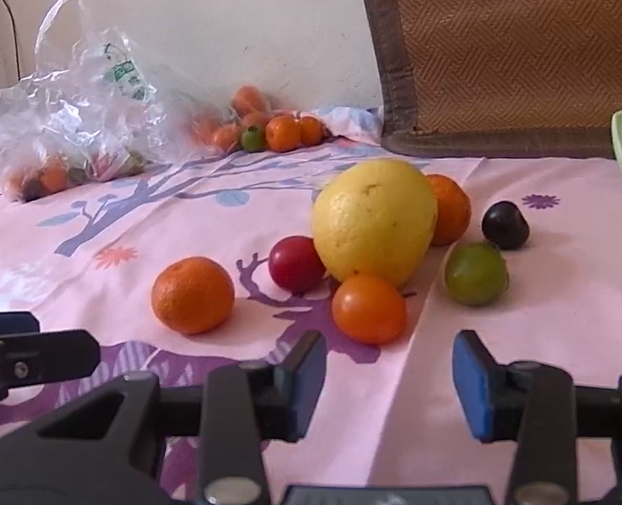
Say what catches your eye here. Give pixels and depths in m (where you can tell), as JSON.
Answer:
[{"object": "clear plastic bag", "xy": [68, 106]}, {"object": "big yellow citrus", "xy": [374, 220], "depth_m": 0.222}, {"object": "green fruit", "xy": [475, 272], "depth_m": 0.220}, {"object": "red fruit", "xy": [296, 263], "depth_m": 0.261}, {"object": "dark plum", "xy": [506, 225], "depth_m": 0.262}]

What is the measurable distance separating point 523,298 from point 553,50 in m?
0.326

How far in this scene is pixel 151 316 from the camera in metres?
0.270

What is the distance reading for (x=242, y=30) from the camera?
0.581 metres

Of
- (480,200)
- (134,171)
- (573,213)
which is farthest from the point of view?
(134,171)

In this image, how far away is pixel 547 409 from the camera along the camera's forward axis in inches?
3.00

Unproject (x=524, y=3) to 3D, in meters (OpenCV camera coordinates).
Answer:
(0.197, -0.236, 0.425)

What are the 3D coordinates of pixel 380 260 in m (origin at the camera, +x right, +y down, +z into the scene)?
(0.030, 0.004, 0.224)

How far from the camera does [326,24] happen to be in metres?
0.539

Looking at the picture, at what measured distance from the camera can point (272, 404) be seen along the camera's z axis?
0.317 ft

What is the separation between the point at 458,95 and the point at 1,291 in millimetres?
451

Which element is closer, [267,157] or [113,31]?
[267,157]

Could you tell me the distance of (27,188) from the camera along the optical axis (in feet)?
1.698

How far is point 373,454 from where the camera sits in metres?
0.159

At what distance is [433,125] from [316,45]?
165 mm

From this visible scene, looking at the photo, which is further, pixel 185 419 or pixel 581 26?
pixel 581 26

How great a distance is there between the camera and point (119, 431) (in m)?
0.074

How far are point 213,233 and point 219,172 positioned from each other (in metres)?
0.142
